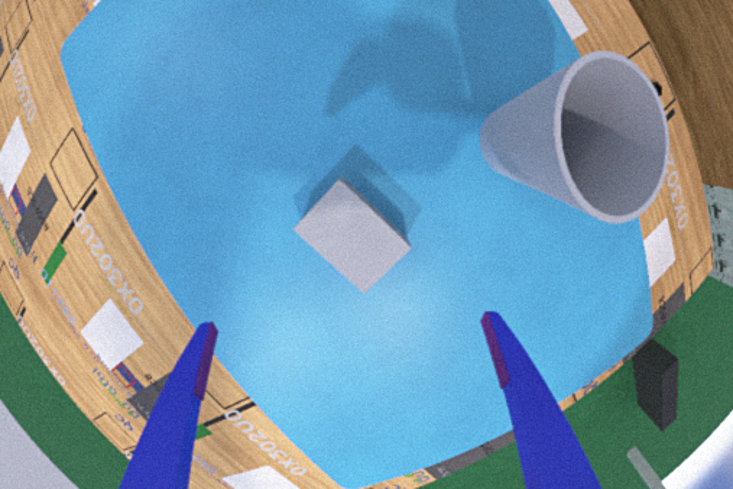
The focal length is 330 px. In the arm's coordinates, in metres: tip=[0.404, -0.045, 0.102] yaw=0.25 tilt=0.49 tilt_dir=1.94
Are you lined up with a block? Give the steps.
Block: at (353, 235)
Spot straight below the gripper: (355, 258)
Offset right in the picture ~ 0.000 m
Offset up in the picture ~ 0.016 m
Picture right, in the arm's axes = (cos(yaw), sin(yaw)) = (cos(0.25), sin(0.25)) = (0.969, 0.247)
Picture up, in the arm's axes = (-sin(yaw), cos(yaw)) = (-0.247, 0.969)
Move = offset right * picture right + offset up * picture up = 0.000 * (0.969, 0.247) + 0.016 * (-0.247, 0.969) = (-0.004, 0.016) m
New position = tip + move = (0.404, -0.045) + (-0.004, 0.016) = (0.400, -0.029) m
Length of the move = sqrt((-0.004)**2 + 0.016**2) = 0.016 m
Lined up (within 0.02 m)? 0.016 < 0.02, so yes
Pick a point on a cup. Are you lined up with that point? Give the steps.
Cup: at (594, 138)
Spot straight below the gripper: (355, 258)
Offset right in the picture ~ 0.140 m
Offset up in the picture ~ 0.076 m
Picture right, in the arm's axes = (cos(yaw), sin(yaw)) = (cos(0.25), sin(0.25)) = (0.969, 0.247)
Picture up, in the arm's axes = (-sin(yaw), cos(yaw)) = (-0.247, 0.969)
Move = offset right * picture right + offset up * picture up = 0.140 * (0.969, 0.247) + 0.076 * (-0.247, 0.969) = (0.117, 0.108) m
New position = tip + move = (0.404, -0.045) + (0.117, 0.108) = (0.521, 0.063) m
Length of the move = sqrt(0.117**2 + 0.108**2) = 0.159 m
Lined up (within 0.02 m)? 0.159 >= 0.02, so no
